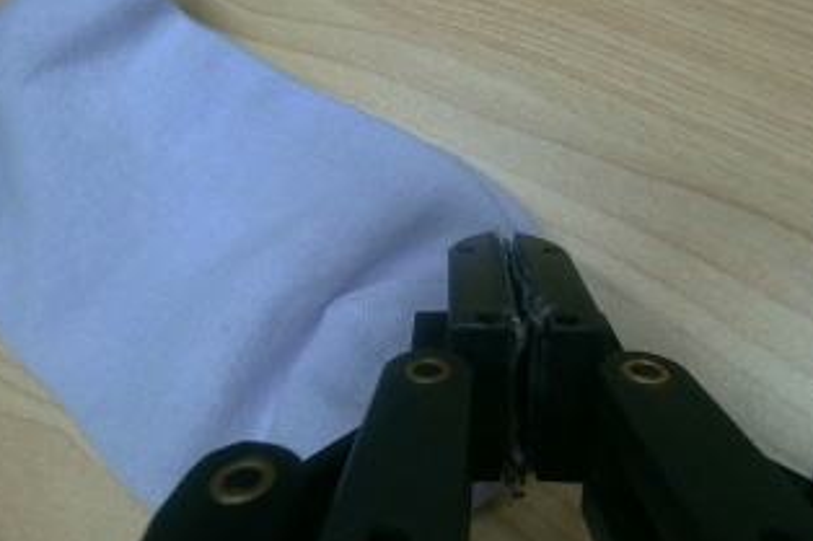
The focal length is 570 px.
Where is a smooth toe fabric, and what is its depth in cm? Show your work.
Position in the image: (190, 229)
Edge pixels: (12, 349), (266, 65)
Size in pixels = sqrt((266 - 12)^2 + (349 - 65)^2) = 381 px
True size ≈ 7.8 cm
Distance = focal length * true size / size in pixels = 570 * 7.8 / 381 = 11.7 cm
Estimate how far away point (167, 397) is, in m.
0.10
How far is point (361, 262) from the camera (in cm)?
9.9
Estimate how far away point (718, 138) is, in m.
0.12
